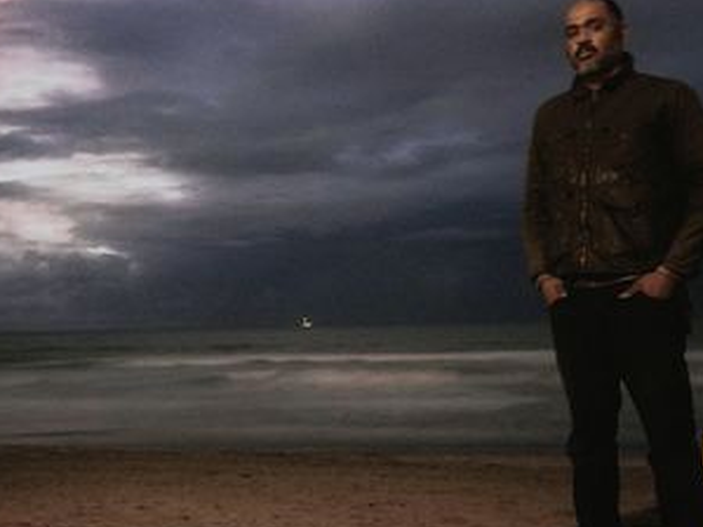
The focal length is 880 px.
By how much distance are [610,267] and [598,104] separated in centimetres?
71

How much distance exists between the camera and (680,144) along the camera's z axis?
142 inches

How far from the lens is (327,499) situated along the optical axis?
839 centimetres

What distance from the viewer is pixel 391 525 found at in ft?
22.8

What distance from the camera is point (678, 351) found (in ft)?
11.8

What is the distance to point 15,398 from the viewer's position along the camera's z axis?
27276 millimetres

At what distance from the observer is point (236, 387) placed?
32854 millimetres

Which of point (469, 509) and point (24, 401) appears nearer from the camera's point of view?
point (469, 509)

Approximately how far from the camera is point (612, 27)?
3.75m

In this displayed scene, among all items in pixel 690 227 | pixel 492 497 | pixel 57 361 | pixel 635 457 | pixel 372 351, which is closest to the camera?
pixel 690 227

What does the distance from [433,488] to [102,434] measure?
33.3 ft

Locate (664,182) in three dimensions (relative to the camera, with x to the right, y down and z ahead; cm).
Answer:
(125, -32, 368)

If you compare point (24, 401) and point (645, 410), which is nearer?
point (645, 410)

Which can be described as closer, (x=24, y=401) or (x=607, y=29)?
(x=607, y=29)

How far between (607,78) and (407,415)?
722 inches

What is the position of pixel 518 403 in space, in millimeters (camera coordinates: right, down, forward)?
(4469, 3799, 24231)

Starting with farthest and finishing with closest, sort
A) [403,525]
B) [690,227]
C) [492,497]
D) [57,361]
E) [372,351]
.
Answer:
[372,351] → [57,361] → [492,497] → [403,525] → [690,227]

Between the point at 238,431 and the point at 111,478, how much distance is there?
8212 millimetres

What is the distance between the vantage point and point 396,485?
9386mm

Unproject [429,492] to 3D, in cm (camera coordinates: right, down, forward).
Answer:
(77, 231, 891)

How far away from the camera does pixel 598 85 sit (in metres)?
3.85

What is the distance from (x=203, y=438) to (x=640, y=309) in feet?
46.1

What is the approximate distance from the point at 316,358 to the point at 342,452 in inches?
1837
